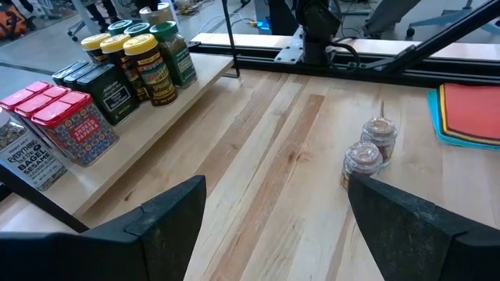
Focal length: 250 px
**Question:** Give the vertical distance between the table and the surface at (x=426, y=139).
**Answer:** 0 millimetres

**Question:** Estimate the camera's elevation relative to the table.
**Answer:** 278 millimetres

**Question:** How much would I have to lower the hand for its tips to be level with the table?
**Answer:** 188 millimetres

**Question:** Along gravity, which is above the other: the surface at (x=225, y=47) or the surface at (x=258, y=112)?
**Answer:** the surface at (x=225, y=47)

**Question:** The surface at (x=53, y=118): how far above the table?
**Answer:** 126 millimetres

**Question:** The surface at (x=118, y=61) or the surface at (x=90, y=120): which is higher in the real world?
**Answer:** the surface at (x=118, y=61)

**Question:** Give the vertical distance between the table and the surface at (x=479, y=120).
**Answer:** 18 millimetres

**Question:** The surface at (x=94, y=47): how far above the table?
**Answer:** 147 millimetres

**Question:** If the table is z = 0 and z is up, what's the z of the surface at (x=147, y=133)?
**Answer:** 44 millimetres

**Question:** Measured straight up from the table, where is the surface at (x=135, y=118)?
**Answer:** 46 millimetres

